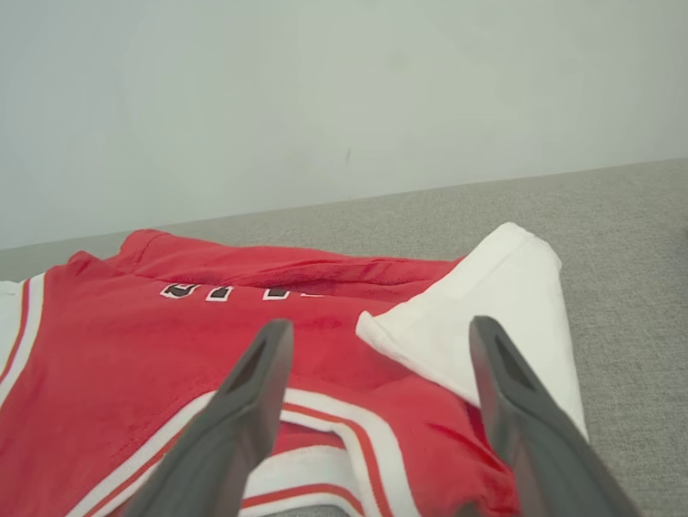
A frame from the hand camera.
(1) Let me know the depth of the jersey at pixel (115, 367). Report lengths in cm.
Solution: 24.0 cm.
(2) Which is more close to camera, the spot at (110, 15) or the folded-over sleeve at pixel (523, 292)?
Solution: The folded-over sleeve at pixel (523, 292).
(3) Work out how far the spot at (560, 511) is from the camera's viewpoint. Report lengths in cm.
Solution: 5.9 cm.
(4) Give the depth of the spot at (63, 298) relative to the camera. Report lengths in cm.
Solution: 29.9 cm.
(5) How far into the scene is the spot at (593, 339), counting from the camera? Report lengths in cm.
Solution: 20.1 cm.
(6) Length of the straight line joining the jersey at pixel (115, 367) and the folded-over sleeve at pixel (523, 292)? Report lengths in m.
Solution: 0.215 m.
